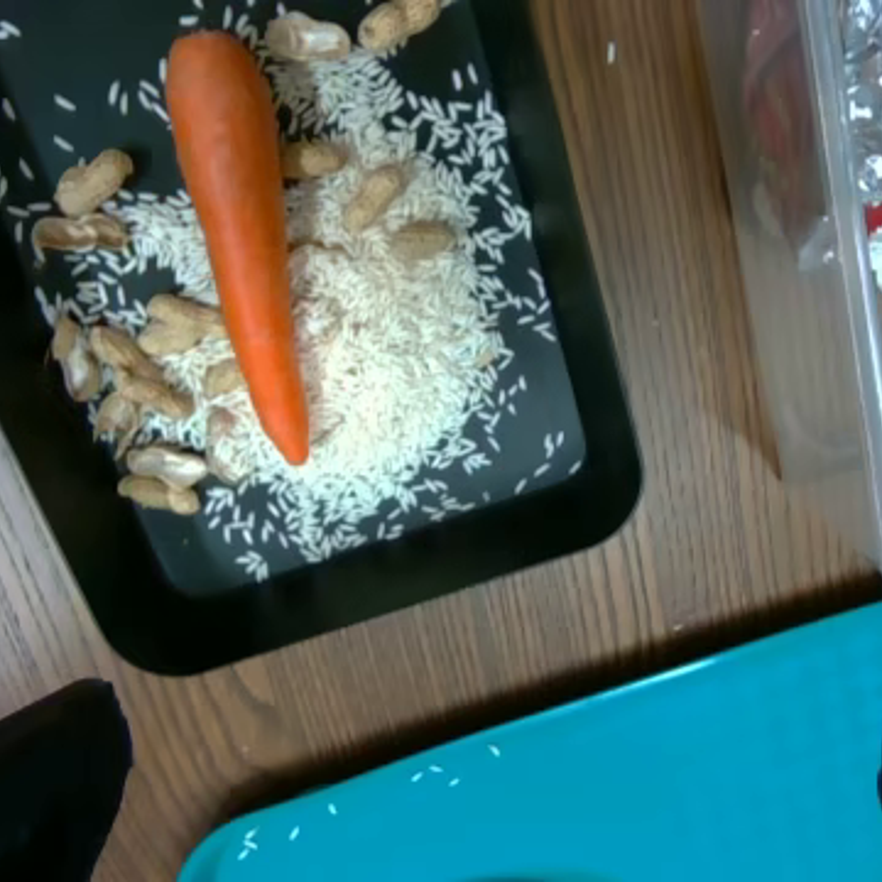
Q1. Give me the side offset to the black tray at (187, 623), measured from the fingertips. Roughly is fine.
A1. Left 116 mm

Q2. Give me the side offset to the carrot, measured from the fingertips. Roughly is fine.
A2. Left 83 mm

Q3. Tool tip moves 100 mm along its heading. Still short of the carrot afterwards? Return a boolean.
A3. True

Q4. Still short of the black tray after the jaws advance 300 mm straight ahead? Return a boolean.
A4. False

